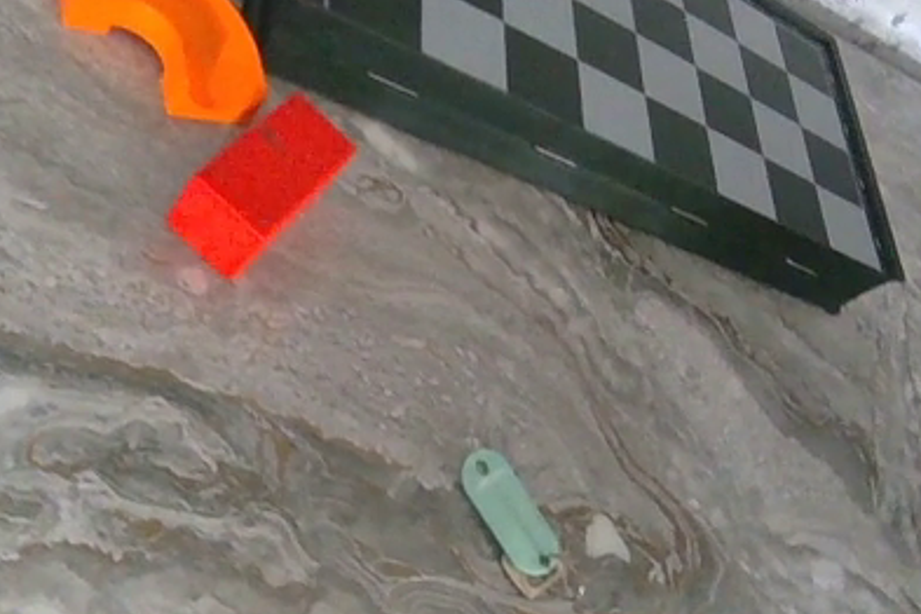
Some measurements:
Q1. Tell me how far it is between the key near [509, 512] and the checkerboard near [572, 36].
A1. 21.7 centimeters

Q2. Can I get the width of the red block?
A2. 3.1 centimeters

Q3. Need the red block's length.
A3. 6.4 centimeters

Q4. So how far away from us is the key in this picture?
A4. 32.4 centimeters

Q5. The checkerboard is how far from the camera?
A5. 40.7 centimeters

